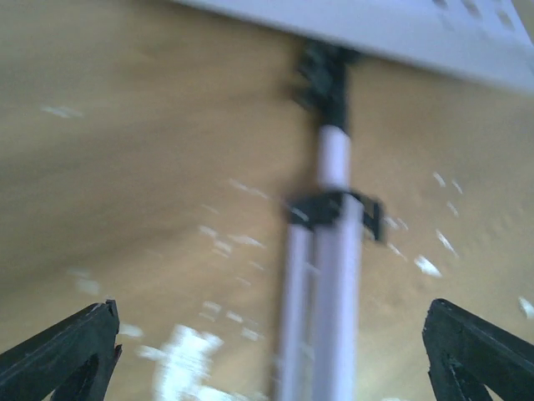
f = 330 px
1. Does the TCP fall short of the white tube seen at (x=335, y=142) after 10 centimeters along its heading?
yes
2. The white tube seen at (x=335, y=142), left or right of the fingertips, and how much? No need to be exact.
5 centimeters right, roughly.
